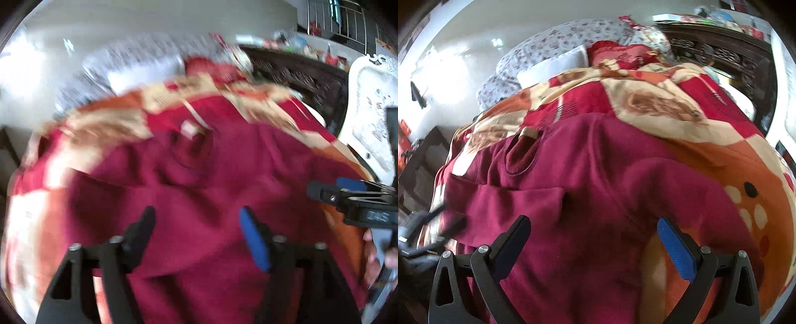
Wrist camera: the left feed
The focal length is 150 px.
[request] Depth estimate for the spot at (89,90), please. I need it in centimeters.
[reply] 60.6 centimeters.
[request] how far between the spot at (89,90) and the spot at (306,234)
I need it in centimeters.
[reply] 101.4 centimeters.
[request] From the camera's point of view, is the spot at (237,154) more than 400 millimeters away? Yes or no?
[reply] No.
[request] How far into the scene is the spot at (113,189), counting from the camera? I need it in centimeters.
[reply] 18.7 centimeters.
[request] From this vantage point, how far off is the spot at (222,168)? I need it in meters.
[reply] 0.226 meters.
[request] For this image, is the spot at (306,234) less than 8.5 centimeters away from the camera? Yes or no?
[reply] No.
